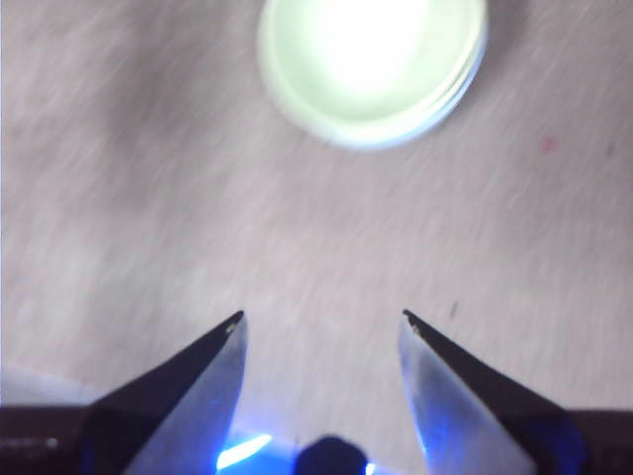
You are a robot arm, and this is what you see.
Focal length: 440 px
What's the depth to the pale green bowl at (357, 71)? Tell me briefly. I'd say 0.351 m.
the move, not forward, that aims the claw at the pale green bowl at (357, 71)? Tell me briefly. Adjust 0.027 m to the right and 0.066 m up.
